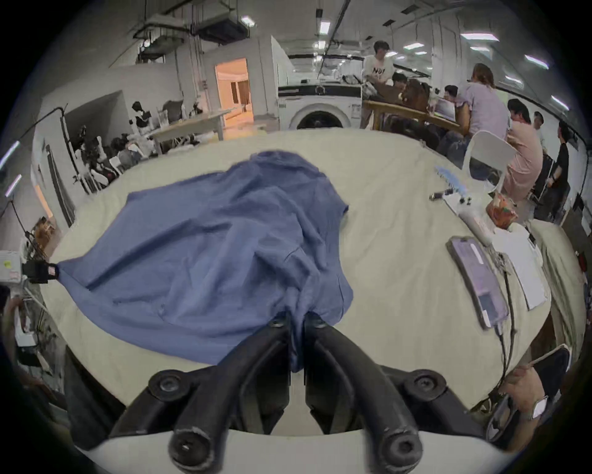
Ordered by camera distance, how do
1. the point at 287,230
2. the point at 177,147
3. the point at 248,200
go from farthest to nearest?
the point at 177,147 > the point at 248,200 > the point at 287,230

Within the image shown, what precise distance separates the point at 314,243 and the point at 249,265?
0.088 meters

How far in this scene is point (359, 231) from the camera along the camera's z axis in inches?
10.26

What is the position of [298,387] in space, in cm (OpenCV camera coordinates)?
(0.2, 13.4, 12.0)

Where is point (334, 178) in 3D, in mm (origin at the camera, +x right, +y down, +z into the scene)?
(88, -133, 381)

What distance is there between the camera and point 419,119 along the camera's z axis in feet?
2.904

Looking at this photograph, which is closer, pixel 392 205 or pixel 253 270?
pixel 253 270

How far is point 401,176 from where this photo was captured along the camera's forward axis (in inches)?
15.36

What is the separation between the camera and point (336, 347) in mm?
69

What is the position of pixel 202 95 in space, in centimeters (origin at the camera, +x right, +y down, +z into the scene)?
(-299.9, -454.3, 389.2)

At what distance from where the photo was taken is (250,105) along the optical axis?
4873 millimetres

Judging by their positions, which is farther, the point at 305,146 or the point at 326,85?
the point at 326,85

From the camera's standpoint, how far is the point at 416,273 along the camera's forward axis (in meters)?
0.200

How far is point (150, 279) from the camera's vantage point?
20.2cm

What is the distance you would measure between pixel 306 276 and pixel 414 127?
209.3cm

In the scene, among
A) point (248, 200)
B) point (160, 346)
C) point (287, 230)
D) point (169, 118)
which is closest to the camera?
point (160, 346)

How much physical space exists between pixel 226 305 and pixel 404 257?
23.8cm

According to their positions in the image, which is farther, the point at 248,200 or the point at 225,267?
the point at 248,200

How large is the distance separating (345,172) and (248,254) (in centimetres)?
32.4

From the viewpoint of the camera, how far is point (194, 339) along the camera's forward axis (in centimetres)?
13.8

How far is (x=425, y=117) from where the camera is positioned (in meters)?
0.847

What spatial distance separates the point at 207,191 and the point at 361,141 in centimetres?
62.8

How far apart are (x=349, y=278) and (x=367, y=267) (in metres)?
0.031
